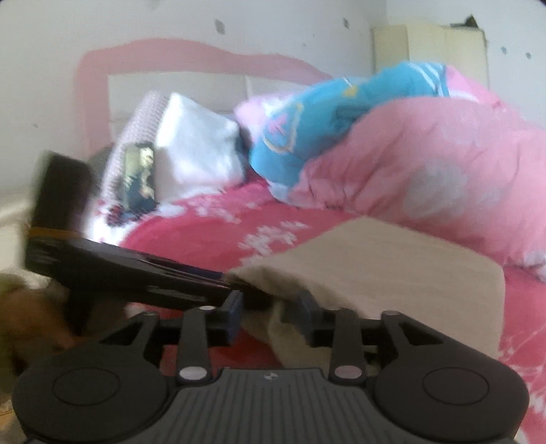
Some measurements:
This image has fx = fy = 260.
the surface at (233, 214) range from camera - 0.494 m
larger camera distance the surface at (338, 35) or the surface at (71, 222) - The surface at (338, 35)
measured depth of the surface at (219, 231) - 0.417 m
the surface at (254, 26) distance from viewpoint - 1.218 m
estimated 3D distance, the surface at (181, 157) to the surface at (233, 214) - 0.247 m
the surface at (262, 143) depth value - 0.566 m
depth at the surface at (181, 157) - 0.620 m
point-to-point distance the surface at (338, 35)–the surface at (254, 26) - 0.998 m
